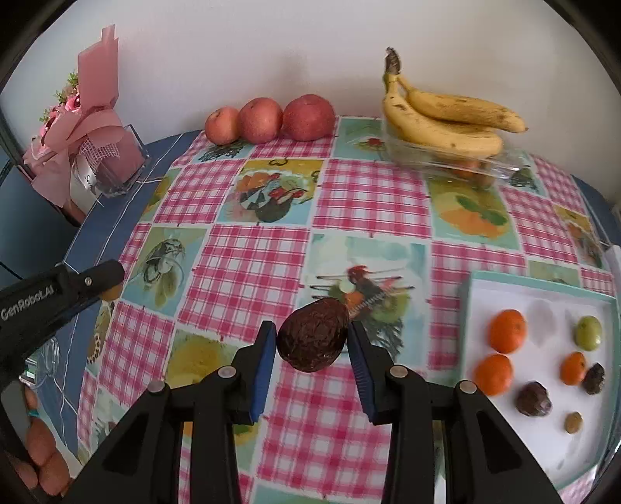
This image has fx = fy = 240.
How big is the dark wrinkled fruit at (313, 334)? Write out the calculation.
Real span ≈ 4.0 cm
Edges: (291, 365), (339, 301)
Span in pixels = √((339 − 291)² + (365 − 301)²) = 80 px
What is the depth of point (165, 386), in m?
0.06
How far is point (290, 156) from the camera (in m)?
0.29
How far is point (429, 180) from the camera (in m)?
0.24
